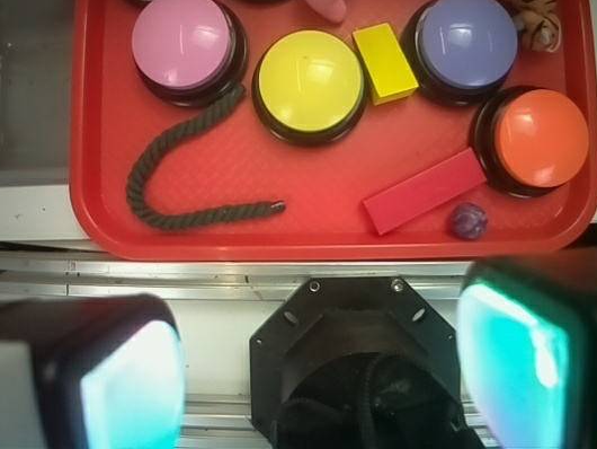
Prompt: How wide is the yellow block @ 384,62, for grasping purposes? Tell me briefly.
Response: Just about 3.1 centimeters.

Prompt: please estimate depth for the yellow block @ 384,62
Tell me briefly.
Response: About 27.6 centimeters.

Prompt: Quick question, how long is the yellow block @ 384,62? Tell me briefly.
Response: 5.9 centimeters end to end.

